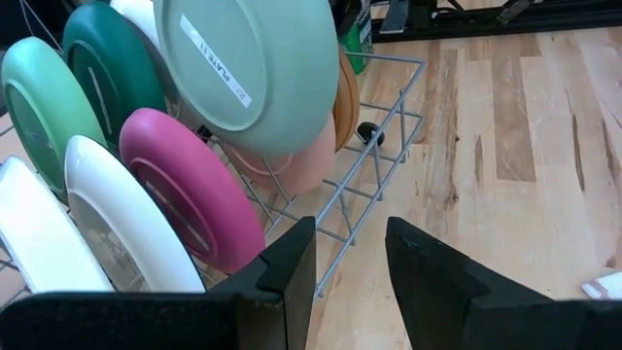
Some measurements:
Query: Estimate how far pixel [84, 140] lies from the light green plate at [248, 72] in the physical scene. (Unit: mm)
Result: 129
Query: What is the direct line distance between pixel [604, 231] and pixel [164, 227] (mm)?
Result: 434
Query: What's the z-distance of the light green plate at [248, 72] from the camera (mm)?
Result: 247
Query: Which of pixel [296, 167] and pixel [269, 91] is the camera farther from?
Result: pixel [296, 167]
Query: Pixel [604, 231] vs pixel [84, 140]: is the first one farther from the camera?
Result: Yep.
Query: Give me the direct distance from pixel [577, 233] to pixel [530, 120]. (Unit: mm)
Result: 192
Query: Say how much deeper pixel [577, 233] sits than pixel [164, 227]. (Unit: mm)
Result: 139
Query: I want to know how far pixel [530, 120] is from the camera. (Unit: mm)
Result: 462
